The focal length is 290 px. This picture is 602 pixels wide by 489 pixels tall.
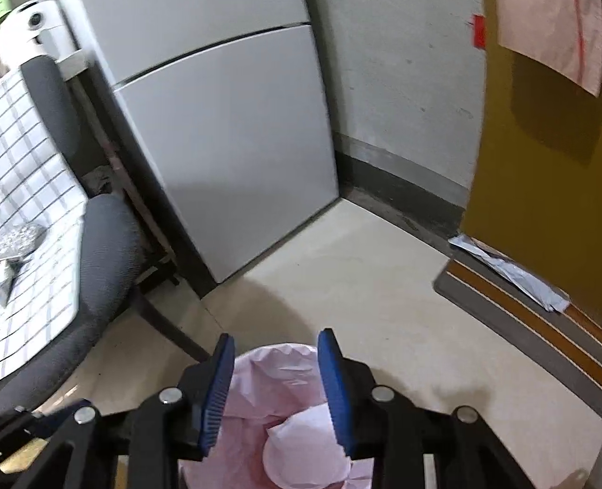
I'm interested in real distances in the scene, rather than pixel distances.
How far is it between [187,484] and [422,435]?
0.34 m

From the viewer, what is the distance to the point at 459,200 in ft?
2.37

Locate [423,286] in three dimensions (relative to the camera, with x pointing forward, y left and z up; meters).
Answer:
(0.722, -0.330, -0.105)

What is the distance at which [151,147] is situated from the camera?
50.0cm

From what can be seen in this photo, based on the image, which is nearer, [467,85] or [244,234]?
[467,85]

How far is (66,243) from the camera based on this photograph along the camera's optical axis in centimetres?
31.5

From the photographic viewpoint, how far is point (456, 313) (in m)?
0.65

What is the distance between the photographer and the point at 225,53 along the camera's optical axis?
501 mm

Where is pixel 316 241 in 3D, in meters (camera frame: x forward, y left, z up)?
(0.898, -0.048, 0.010)

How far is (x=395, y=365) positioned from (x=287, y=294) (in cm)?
34.0

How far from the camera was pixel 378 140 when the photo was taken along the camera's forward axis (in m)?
0.82

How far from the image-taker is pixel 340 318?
698mm

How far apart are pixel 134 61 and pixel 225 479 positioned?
696 millimetres

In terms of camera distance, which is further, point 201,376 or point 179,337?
point 179,337

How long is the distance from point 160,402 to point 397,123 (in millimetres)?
824

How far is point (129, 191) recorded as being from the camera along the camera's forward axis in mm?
645

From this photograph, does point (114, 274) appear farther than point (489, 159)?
No

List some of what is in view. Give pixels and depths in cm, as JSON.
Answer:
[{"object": "grey fridge", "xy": [219, 143], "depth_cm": 60.4}, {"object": "grey office chair", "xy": [106, 256], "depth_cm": 26.5}, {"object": "white bowl", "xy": [299, 476], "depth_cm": 37.0}, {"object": "white paper sheet", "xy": [313, 429], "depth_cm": 43.2}]
